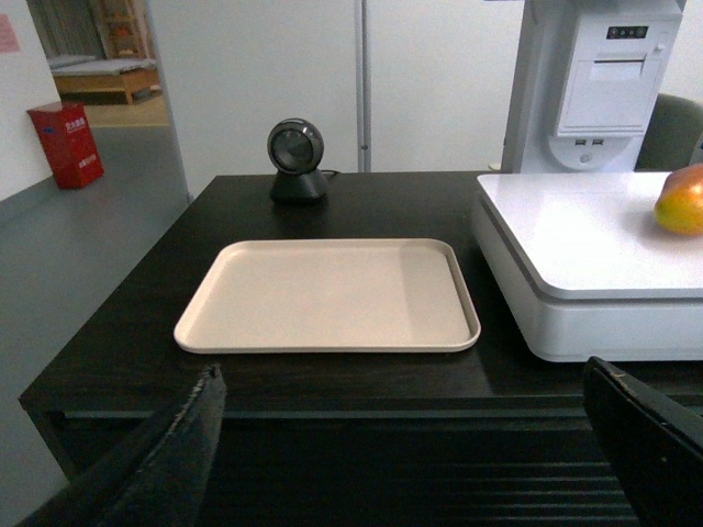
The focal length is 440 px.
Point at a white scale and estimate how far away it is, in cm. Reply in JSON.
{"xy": [633, 313], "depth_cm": 35.7}
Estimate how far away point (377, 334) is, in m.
0.444
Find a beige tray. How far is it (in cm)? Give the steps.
Position in the image: (291, 295)
Opposite edges: (193, 296), (468, 295)
Apparent span = sqrt((468 - 193)^2 + (296 - 295)^2) = 275 px
True span ≈ 30.4 cm
Depth = focal length * true span / apparent span = 440 * 30.4 / 275 = 48.6 cm
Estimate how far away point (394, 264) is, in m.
0.559
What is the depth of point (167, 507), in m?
0.075
